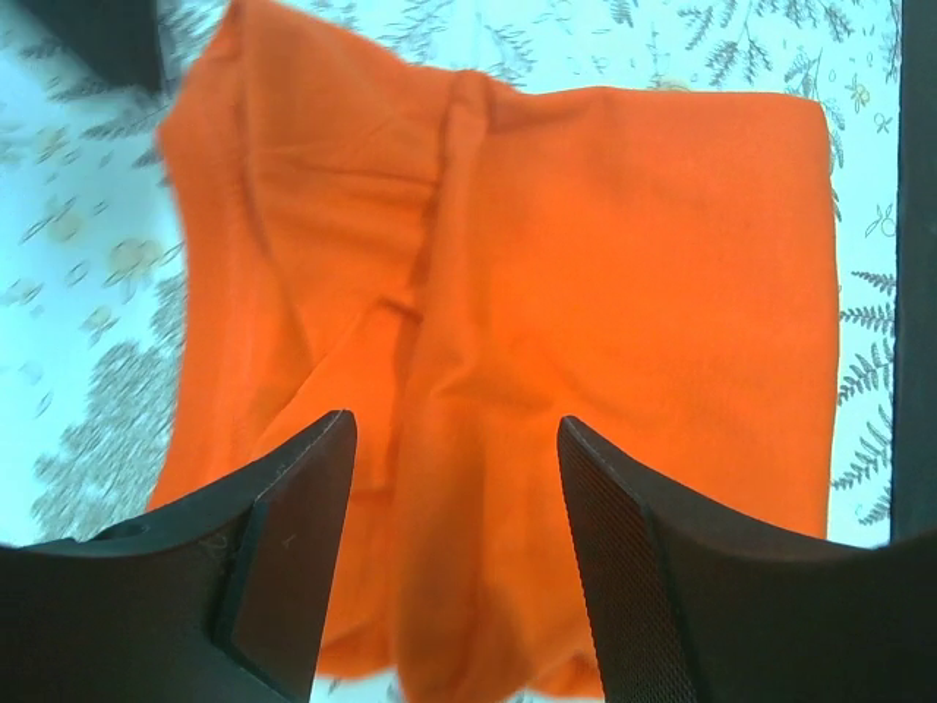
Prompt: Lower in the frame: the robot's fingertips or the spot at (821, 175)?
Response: the robot's fingertips

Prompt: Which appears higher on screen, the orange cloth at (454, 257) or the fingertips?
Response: the orange cloth at (454, 257)

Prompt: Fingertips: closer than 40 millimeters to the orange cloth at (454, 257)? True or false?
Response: false

